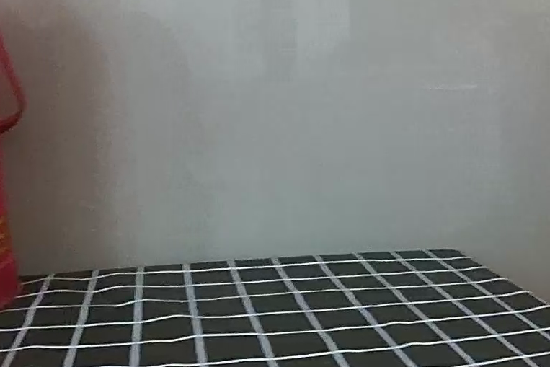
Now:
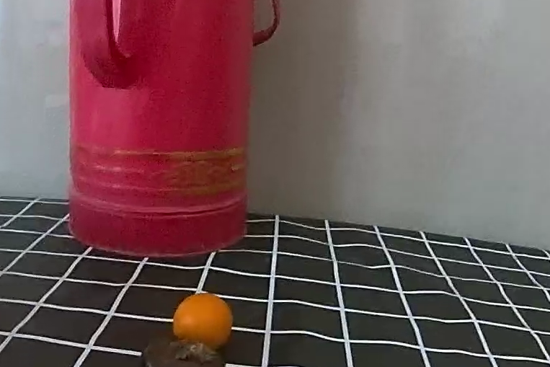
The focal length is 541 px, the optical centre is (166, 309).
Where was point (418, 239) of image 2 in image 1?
[179, 271]
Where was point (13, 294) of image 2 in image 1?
out of view
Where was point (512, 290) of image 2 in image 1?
[258, 300]
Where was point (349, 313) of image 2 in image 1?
[79, 348]
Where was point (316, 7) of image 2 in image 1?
[62, 82]
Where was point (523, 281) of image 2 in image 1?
[276, 289]
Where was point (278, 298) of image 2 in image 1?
[21, 346]
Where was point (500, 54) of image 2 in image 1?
[241, 85]
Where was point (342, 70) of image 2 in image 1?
[91, 134]
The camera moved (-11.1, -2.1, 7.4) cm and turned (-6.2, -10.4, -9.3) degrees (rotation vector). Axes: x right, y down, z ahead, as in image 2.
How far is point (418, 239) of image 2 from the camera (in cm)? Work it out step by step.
Match in image 1: (179, 271)
Lens distortion: too large to triangulate
Depth by eye ≈ 45.6 cm
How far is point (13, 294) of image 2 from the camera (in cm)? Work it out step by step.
Match in image 1: out of view, so can't triangulate
Depth by eye ≈ 34.7 cm
